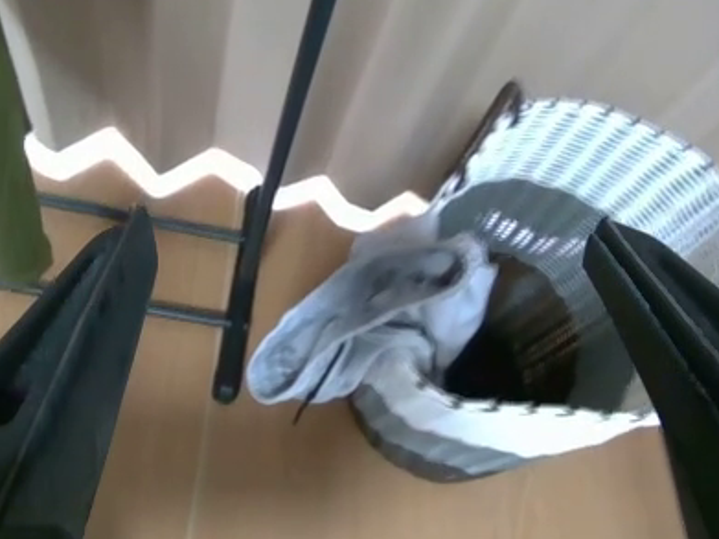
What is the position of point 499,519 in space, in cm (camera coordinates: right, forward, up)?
(21.3, 93.4, -38.4)

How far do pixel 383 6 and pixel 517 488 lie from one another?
744 mm

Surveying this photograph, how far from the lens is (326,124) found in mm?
969

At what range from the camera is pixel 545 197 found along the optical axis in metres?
0.877

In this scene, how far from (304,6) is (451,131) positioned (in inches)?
12.36

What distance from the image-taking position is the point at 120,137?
0.997 metres

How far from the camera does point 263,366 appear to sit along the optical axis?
58.0 cm

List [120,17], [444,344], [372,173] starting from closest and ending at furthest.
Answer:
[444,344]
[120,17]
[372,173]

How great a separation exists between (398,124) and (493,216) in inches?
8.24

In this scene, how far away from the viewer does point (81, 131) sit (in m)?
0.964

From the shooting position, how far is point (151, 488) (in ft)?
2.613

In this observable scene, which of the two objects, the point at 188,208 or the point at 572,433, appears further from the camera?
the point at 188,208

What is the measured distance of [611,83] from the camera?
83.8 cm

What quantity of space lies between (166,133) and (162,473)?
52.9cm

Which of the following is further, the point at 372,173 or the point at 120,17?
the point at 372,173

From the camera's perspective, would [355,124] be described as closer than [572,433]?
No

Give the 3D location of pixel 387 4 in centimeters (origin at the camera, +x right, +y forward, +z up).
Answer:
(3.5, 77.1, 33.9)

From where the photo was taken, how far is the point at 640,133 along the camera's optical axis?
2.517 ft

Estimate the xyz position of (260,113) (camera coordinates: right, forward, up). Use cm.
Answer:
(-15.7, 93.8, 24.5)

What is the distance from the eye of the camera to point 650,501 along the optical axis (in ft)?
3.386

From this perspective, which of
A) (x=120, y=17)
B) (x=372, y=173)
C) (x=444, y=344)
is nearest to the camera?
(x=444, y=344)

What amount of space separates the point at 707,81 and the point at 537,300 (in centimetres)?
39.3

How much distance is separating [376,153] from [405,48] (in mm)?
225
